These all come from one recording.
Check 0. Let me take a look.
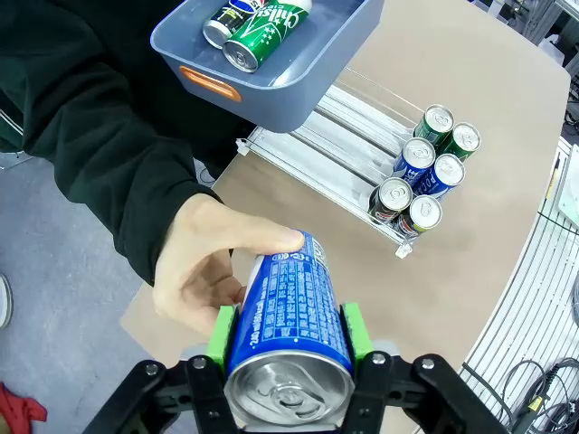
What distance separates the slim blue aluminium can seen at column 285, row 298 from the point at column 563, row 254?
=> 91.4 cm
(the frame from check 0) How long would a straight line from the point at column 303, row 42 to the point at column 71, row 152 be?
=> 30.5 cm
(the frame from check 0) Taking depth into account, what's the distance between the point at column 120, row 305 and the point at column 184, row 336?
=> 115.3 cm
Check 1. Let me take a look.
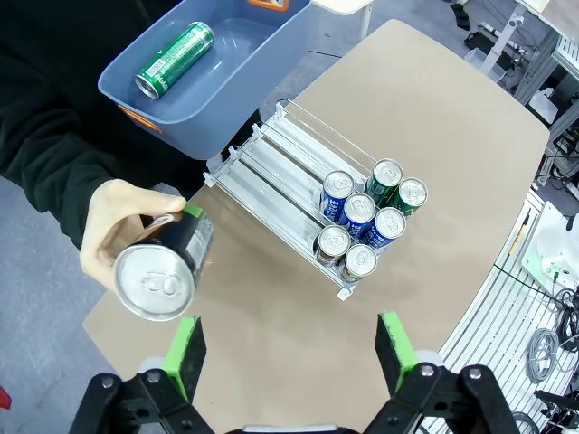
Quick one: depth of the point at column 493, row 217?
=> 64.7 cm
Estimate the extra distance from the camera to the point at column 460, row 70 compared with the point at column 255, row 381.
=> 21.1 cm
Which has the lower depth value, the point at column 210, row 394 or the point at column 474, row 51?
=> The point at column 210, row 394
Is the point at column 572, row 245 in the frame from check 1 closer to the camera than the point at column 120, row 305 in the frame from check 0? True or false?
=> True
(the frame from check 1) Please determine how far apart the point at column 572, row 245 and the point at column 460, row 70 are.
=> 57.1 cm
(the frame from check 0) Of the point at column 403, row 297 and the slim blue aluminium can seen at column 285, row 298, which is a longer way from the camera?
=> The point at column 403, row 297
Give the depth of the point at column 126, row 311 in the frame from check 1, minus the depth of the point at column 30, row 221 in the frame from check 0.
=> -101.3 cm
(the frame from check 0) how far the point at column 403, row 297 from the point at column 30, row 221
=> 216.7 cm
